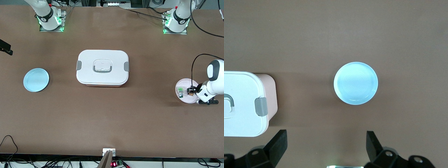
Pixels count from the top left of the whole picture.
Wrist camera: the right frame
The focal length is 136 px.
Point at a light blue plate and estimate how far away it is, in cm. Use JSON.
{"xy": [355, 84], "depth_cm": 58.3}
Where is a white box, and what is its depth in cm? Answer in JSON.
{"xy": [241, 104], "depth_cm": 46.2}
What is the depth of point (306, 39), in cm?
55.9
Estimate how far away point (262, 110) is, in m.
0.464
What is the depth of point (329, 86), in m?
0.595
